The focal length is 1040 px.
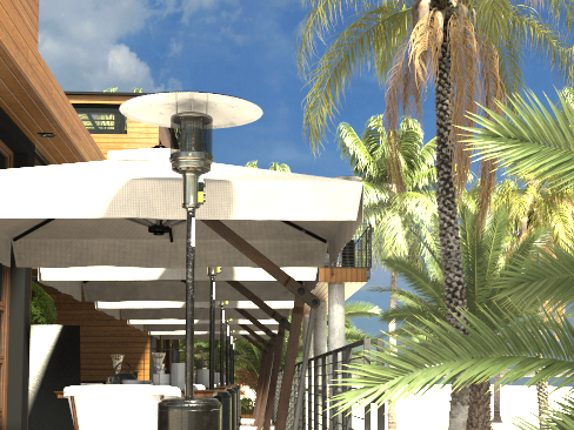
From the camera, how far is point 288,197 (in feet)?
18.4

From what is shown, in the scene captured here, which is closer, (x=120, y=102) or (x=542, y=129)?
(x=542, y=129)

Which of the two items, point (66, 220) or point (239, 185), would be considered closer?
point (239, 185)

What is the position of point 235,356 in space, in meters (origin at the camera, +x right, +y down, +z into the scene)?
(-1.83, 5.07, 37.17)

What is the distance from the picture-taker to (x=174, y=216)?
18.3ft

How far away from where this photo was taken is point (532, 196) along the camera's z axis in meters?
29.6

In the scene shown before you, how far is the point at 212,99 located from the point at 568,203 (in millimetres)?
24901

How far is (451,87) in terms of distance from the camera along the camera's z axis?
2047 cm

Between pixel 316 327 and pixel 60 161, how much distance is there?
18.8 m

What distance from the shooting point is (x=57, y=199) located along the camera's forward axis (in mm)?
5568

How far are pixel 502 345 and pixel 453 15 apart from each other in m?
16.1

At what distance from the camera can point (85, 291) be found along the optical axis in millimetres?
11234

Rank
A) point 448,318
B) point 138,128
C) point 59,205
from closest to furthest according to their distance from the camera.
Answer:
point 59,205 → point 448,318 → point 138,128

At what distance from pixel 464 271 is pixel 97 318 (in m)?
7.88

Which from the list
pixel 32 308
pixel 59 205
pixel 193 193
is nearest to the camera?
pixel 193 193

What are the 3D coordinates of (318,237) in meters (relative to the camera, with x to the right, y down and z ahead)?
(0.24, 0.18, 7.90)

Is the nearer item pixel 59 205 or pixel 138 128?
pixel 59 205

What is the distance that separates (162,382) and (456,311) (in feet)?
45.6

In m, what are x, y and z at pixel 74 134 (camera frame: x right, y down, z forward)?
(-1.94, -0.73, 9.69)

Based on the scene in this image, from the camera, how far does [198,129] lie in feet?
16.7

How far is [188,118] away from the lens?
5.10m

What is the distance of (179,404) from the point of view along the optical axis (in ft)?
15.9

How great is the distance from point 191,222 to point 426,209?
46.5m
